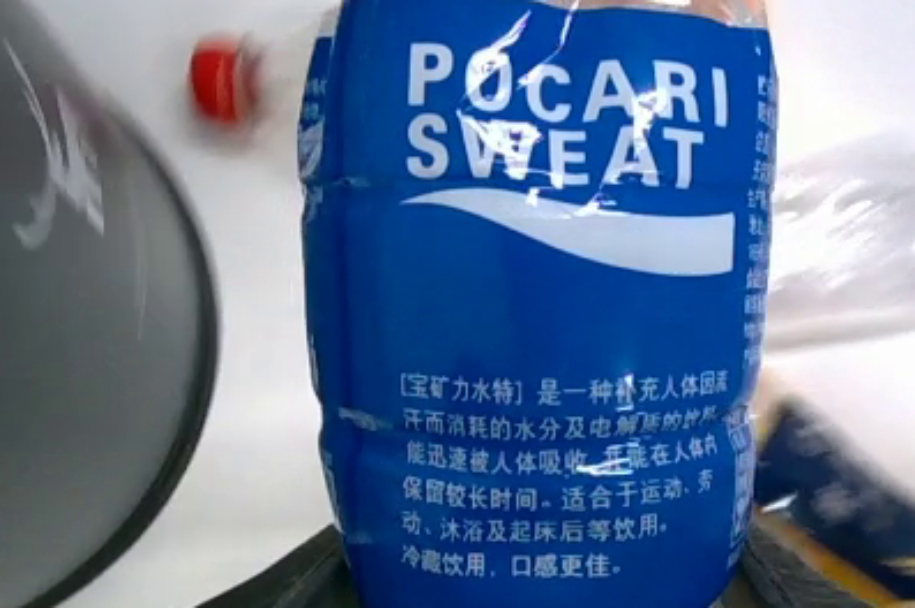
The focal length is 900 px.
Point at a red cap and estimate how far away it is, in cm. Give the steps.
Pixel: (217, 67)
Edge pixels: (221, 38), (221, 123)
Apparent span = 123 - 38 = 85 px
Real span ~ 3.1 cm
Distance = focal length * real span / apparent span = 900 * 3.1 / 85 = 32.8 cm
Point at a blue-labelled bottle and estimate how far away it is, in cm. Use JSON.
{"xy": [540, 116], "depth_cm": 8.7}
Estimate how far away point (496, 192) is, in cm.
8.9
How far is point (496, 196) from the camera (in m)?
0.09
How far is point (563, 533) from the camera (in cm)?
9.9
